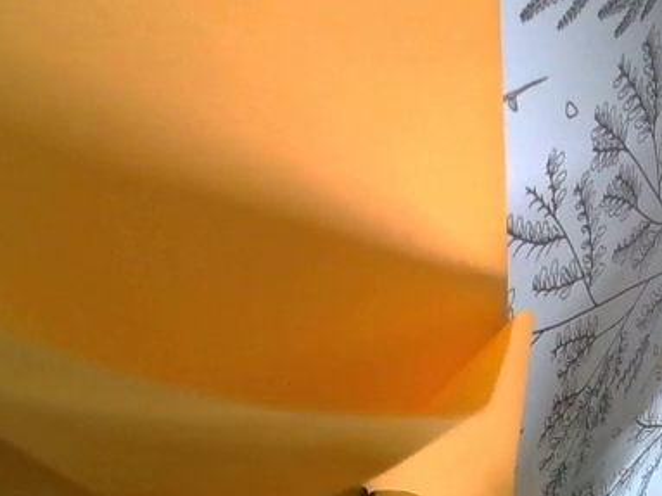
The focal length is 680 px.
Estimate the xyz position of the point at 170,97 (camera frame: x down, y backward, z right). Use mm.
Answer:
(-13, -58, -14)

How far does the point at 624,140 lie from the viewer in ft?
0.41

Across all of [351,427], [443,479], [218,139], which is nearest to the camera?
[218,139]

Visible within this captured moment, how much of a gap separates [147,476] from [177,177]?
3.0cm

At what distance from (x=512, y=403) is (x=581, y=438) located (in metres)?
0.04

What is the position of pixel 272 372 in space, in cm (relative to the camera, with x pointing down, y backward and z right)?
(1.4, -7.6, -0.7)

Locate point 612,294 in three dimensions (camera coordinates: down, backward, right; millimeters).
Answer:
(10, -140, 60)

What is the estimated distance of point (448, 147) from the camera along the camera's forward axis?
8.7cm

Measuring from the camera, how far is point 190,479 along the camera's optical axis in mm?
70

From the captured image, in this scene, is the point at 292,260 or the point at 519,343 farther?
the point at 519,343

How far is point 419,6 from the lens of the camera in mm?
77

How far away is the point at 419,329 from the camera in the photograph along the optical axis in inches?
3.69

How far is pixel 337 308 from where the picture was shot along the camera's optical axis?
81 millimetres

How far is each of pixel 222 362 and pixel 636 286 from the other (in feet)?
0.37

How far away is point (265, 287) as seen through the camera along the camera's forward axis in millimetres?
72

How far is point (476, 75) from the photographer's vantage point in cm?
8.7

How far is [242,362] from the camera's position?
0.07 meters

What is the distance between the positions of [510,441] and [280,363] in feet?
0.22

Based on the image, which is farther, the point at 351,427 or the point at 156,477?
the point at 351,427

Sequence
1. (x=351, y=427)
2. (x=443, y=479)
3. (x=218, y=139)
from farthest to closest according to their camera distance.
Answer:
(x=443, y=479)
(x=351, y=427)
(x=218, y=139)

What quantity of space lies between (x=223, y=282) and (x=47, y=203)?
0.02 m

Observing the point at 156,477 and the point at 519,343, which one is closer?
the point at 156,477

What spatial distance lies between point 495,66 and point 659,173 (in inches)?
2.78
